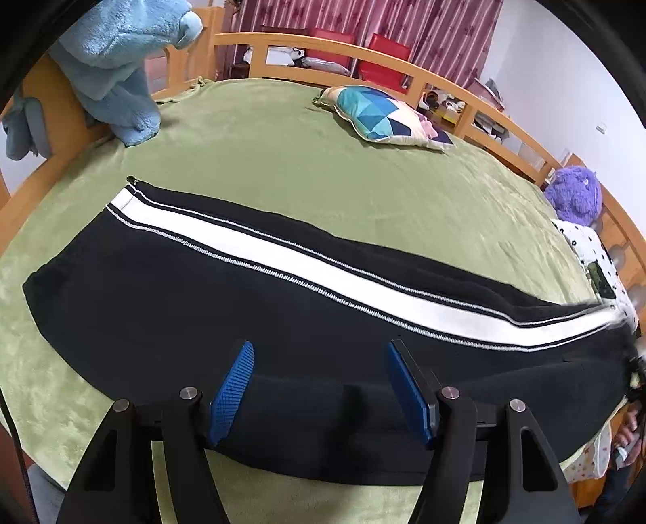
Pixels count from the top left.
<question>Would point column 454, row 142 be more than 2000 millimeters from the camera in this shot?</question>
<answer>nope</answer>
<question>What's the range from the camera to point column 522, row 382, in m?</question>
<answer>0.164</answer>
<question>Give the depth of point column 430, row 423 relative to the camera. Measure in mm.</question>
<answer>64</answer>
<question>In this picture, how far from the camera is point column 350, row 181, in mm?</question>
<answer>384</answer>
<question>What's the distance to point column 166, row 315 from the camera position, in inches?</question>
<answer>7.1</answer>
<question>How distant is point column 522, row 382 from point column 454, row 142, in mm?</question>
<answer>968</answer>
